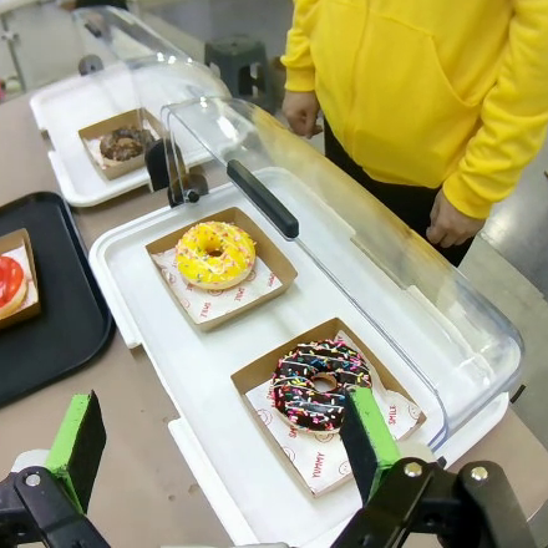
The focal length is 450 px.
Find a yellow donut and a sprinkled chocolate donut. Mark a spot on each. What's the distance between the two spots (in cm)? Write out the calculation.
Yellow donut: pixel (216, 252), depth: about 53.1 cm
Sprinkled chocolate donut: pixel (313, 410), depth: about 38.2 cm
Gap in the image plane: about 17.1 cm
Depth gap = 53.1 - 38.2 = 14.9 cm
Straight-line distance = sqrt(gap in the image plane^2 + depth gap^2) = sqrt(17.1^2 + 14.9^2) = 22.7 cm
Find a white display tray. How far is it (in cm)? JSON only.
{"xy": [196, 364], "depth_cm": 46.0}
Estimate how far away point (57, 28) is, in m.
2.564
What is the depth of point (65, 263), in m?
0.571
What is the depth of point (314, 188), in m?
0.401
